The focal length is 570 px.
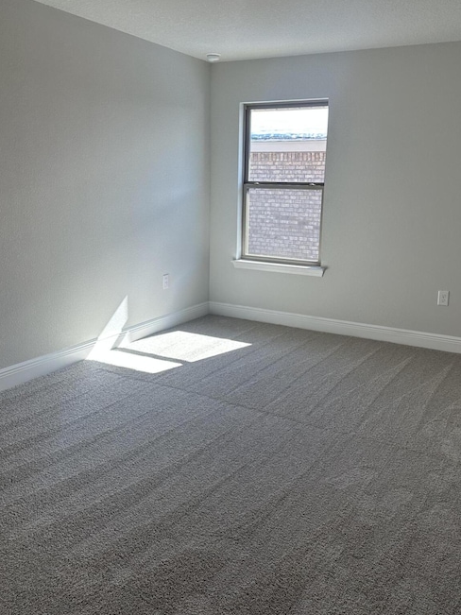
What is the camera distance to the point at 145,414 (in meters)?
3.25

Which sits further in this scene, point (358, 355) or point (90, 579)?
point (358, 355)

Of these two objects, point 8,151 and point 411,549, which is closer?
point 411,549

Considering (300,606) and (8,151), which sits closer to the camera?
(300,606)

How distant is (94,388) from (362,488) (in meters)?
1.83

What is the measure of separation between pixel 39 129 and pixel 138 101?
3.33 feet

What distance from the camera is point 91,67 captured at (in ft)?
12.5

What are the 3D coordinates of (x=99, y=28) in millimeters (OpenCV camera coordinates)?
(-892, -1900, 3810)

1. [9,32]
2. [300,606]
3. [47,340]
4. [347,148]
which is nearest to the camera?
[300,606]

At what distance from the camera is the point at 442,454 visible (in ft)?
9.32

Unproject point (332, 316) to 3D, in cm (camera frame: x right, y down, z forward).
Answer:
(89, 7, 495)

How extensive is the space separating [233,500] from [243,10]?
2.79m

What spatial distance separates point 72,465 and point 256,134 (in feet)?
11.3

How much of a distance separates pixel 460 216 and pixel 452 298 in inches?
24.7

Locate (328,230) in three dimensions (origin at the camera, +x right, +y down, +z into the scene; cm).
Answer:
(84, -66, 483)

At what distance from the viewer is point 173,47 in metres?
4.46

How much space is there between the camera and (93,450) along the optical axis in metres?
2.83

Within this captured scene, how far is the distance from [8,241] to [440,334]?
128 inches

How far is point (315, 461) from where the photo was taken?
9.04 ft

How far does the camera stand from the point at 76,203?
387 centimetres

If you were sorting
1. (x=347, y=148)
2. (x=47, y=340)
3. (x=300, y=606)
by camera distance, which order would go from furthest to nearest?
1. (x=347, y=148)
2. (x=47, y=340)
3. (x=300, y=606)

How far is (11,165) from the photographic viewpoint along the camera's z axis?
11.1 ft

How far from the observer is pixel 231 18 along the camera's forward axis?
11.7ft
